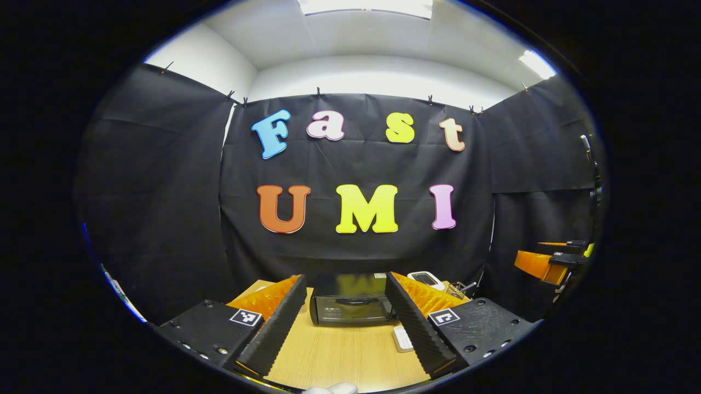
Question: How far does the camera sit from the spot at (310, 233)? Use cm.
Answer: about 88.2 cm

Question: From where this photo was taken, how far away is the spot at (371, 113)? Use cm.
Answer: about 93.4 cm

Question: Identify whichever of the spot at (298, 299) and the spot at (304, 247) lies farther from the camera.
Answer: the spot at (304, 247)

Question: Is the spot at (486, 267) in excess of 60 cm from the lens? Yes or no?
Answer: yes

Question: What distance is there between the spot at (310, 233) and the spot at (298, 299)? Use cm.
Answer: about 79.4 cm

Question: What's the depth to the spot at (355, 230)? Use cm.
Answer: about 90.2 cm

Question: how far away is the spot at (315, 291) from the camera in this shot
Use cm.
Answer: about 49.5 cm

